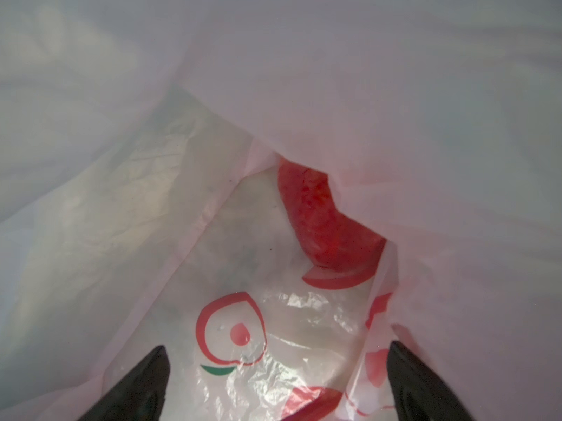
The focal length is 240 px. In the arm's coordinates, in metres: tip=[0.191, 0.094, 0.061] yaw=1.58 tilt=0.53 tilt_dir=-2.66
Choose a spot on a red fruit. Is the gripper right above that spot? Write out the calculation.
Red fruit: at (338, 243)
Going straight down, the gripper lands at: (293, 309)
Error right in the picture ~ 0.026 m
Error up in the picture ~ 0.037 m
Picture right, in the arm's axes = (cos(yaw), sin(yaw)) = (cos(1.58), sin(1.58)) = (-0.009, 1.000)
Picture up, in the arm's axes = (-sin(yaw), cos(yaw)) = (-1.000, -0.009)
Move = error right * picture right + error up * picture up = 0.026 * (-0.009, 1.000) + 0.037 * (-1.000, -0.009) = (-0.037, 0.026) m
Target = tip + move = (0.191, 0.094) + (-0.037, 0.026) = (0.154, 0.120) m
Distance to move = sqrt((-0.037)**2 + 0.026**2) = 0.045 m
Lined up (within 0.02 m)? 0.045 >= 0.02, so no
